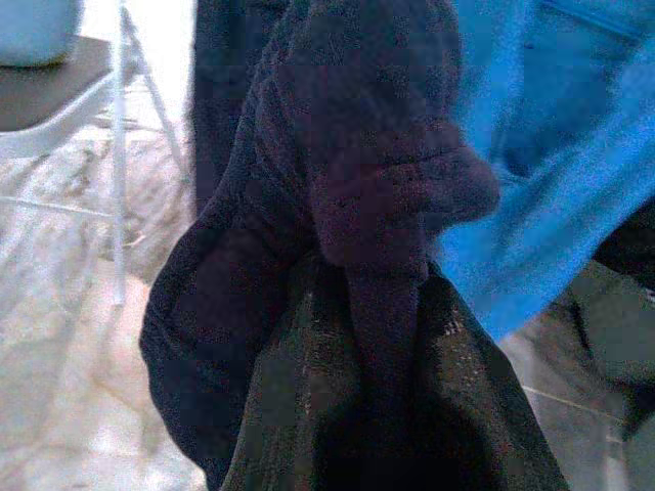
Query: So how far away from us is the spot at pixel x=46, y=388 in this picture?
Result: ~73.6 cm
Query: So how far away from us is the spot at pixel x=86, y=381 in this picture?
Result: ~74.9 cm
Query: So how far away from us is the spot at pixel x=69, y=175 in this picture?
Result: ~103.6 cm
